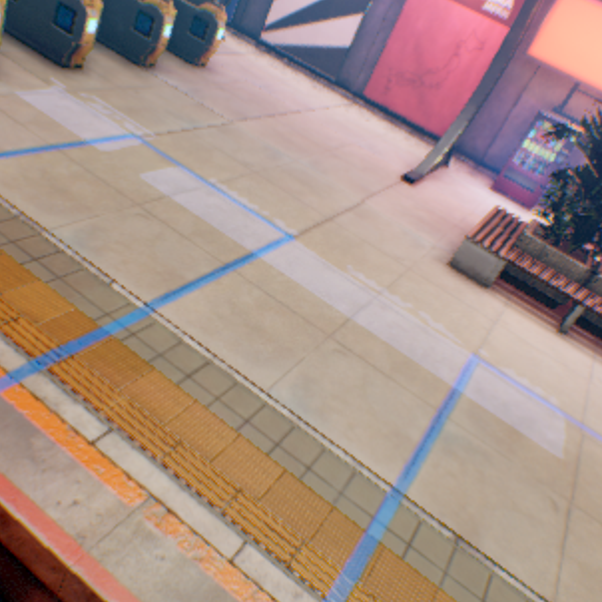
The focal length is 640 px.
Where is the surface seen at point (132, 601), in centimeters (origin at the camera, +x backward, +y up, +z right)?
(-403, -191, -108)

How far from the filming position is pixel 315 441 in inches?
234

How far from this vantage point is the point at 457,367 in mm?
8071

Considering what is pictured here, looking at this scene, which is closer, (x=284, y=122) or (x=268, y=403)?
(x=268, y=403)

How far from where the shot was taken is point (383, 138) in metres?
15.8

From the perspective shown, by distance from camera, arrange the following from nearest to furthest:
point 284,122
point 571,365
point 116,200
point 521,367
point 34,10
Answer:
1. point 116,200
2. point 521,367
3. point 571,365
4. point 34,10
5. point 284,122

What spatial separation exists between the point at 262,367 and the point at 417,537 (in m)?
2.14

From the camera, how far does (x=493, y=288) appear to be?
10.7 m

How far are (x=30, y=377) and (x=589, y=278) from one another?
30.0 feet

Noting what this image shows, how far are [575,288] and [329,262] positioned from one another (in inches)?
164

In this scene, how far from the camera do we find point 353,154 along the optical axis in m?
13.7

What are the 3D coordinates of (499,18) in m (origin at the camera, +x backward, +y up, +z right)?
(-15.42, 6.74, 4.70)

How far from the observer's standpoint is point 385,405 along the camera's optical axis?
6.80m

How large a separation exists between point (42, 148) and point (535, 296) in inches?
318

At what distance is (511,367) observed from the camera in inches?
341

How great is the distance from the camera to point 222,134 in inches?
451

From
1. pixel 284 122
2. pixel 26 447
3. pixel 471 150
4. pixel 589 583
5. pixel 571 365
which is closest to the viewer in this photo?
pixel 26 447

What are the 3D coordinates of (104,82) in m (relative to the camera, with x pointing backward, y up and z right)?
(-11.20, 3.91, -3.53)

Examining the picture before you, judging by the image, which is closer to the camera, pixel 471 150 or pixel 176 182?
pixel 176 182

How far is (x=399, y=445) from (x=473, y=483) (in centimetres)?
80

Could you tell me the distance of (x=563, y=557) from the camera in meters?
6.03

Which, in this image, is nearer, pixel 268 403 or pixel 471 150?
pixel 268 403

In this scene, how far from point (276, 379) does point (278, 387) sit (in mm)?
113
